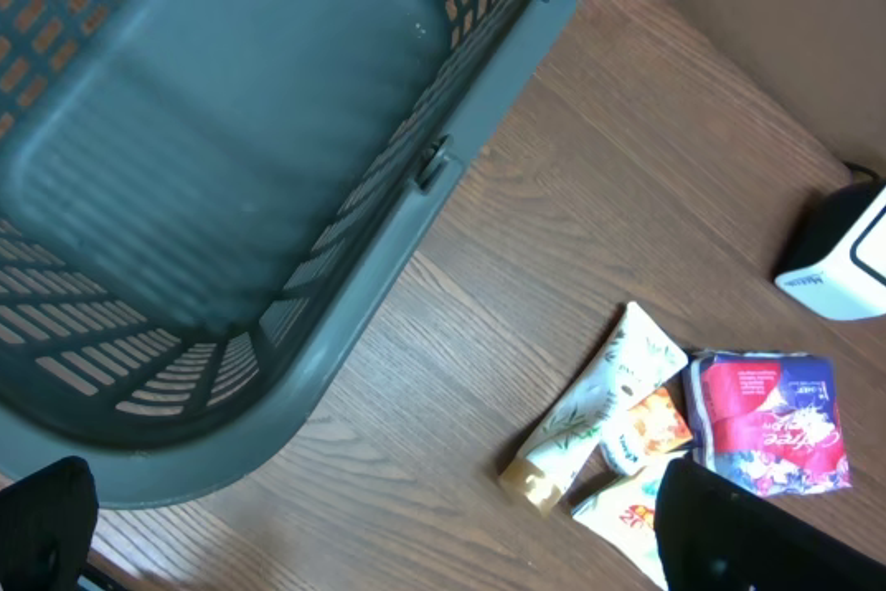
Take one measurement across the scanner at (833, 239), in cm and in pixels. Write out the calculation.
True span ≈ 12.5 cm
Endpoints: (833, 193), (833, 319)
Apparent span = 319 − 193 = 126 px
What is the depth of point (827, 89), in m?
0.525
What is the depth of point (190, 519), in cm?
43.6
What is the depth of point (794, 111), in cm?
56.2
